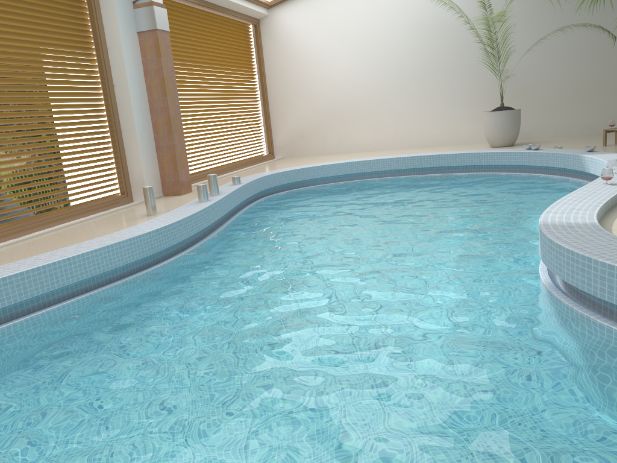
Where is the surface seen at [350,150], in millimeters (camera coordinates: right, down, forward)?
(910, -1761, 11613)

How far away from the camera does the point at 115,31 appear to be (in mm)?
6711

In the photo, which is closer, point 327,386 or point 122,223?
point 327,386

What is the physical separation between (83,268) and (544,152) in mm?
6320

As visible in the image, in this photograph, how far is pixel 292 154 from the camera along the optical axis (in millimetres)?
12027

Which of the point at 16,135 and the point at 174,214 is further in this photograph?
the point at 16,135

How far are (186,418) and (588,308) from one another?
220 centimetres

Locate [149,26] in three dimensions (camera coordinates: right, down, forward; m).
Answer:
(-2.08, -2.67, 6.96)

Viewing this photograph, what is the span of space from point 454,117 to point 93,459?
1007cm

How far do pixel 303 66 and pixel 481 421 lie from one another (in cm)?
1041

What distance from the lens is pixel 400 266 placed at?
4052 mm

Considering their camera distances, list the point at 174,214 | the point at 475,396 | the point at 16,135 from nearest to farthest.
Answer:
the point at 475,396 < the point at 174,214 < the point at 16,135

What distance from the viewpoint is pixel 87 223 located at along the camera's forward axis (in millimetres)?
5880

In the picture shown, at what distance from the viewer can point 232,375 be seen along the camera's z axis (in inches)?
102

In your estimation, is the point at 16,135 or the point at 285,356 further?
the point at 16,135

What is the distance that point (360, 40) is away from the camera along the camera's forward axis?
11006 mm

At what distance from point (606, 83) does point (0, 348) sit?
10504 mm

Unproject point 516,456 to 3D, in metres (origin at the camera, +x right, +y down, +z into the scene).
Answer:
(0.71, 0.76, 1.82)

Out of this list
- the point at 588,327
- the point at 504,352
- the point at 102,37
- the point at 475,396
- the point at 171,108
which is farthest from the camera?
the point at 171,108

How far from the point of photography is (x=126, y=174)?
23.3ft

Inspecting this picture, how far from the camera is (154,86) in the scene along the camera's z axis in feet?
23.5

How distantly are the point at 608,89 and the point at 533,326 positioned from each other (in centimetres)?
890

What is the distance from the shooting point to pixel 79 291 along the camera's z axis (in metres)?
4.17
